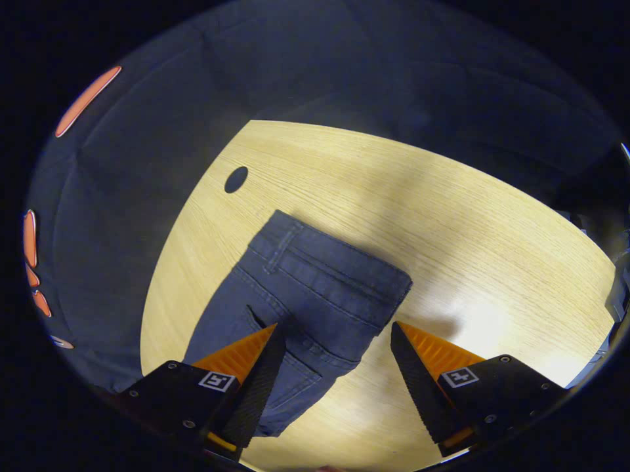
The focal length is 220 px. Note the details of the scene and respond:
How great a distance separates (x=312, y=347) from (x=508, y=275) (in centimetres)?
18.4

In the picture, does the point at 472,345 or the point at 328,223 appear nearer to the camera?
the point at 472,345

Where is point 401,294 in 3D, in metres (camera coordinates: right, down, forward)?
(0.068, 0.052, 0.151)

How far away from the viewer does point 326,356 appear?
0.502ft

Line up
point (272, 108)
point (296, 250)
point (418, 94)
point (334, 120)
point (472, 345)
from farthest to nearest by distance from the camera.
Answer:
point (334, 120) → point (272, 108) → point (418, 94) → point (296, 250) → point (472, 345)

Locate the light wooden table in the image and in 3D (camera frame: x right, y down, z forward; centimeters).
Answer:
(468, 223), at (13.2, -1.3, 14.8)

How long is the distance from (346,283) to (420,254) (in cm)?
6.9

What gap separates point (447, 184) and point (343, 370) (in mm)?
217

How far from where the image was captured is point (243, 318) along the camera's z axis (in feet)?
0.692

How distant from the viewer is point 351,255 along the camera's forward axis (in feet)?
0.595

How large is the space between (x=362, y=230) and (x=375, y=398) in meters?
0.182

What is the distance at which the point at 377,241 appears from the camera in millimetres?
183

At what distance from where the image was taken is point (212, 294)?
0.260 m

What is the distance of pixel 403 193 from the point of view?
0.616 ft

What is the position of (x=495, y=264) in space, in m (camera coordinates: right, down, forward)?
(0.147, 0.026, 0.125)

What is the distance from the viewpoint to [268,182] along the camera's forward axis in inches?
11.16

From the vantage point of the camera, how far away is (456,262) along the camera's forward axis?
0.143 metres

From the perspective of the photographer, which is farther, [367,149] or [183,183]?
[183,183]
